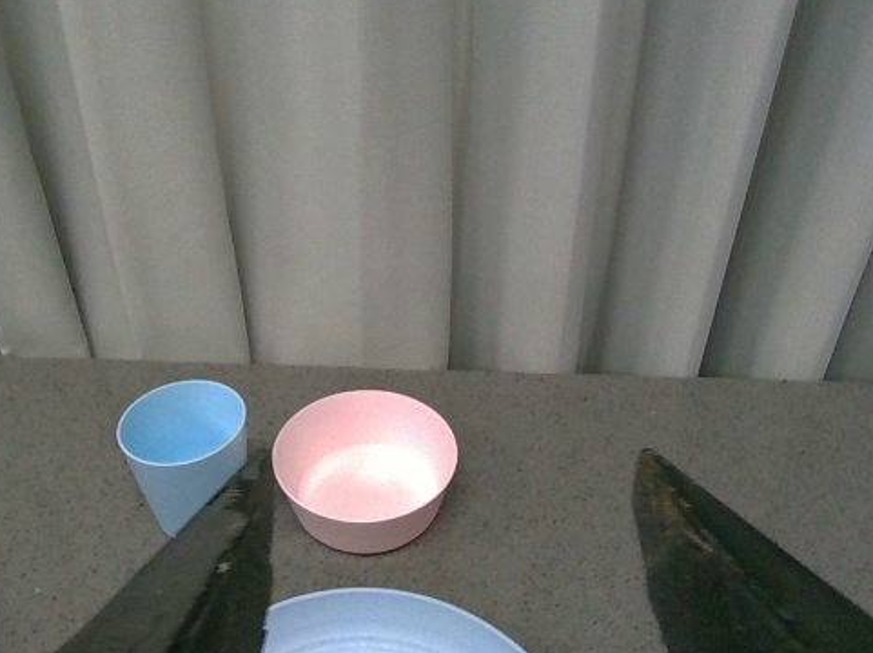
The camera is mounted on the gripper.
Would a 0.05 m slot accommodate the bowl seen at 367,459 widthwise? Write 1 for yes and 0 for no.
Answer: 0
